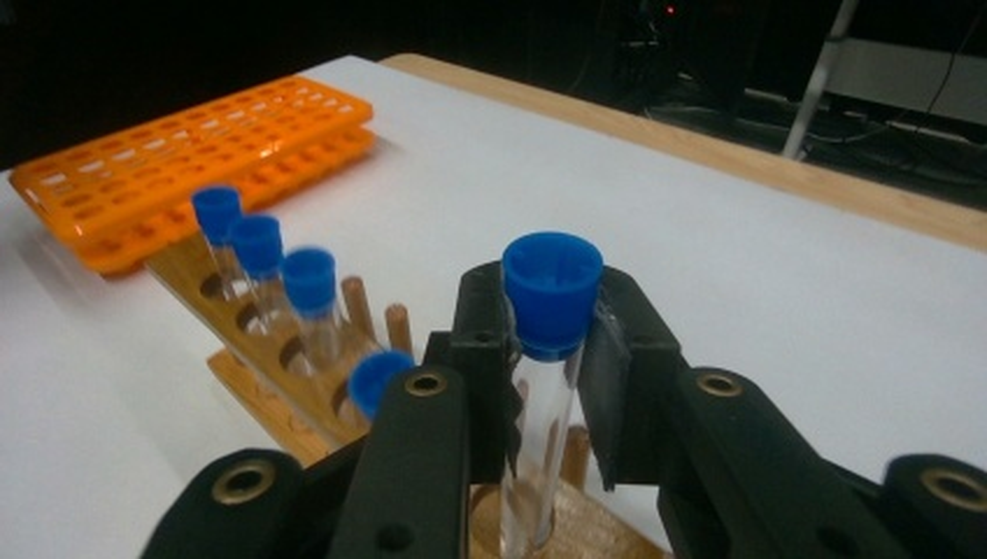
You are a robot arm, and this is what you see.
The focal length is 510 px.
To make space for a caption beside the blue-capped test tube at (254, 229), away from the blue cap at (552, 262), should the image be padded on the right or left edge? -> Left.
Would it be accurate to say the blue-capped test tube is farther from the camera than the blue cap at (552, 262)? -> Yes.
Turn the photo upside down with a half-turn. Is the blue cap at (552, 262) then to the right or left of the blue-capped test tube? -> Left.
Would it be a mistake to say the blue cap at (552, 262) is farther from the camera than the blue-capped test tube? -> Yes.
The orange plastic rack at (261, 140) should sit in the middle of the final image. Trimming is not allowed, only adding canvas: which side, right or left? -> Left.
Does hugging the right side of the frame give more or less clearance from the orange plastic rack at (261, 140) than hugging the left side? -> More.
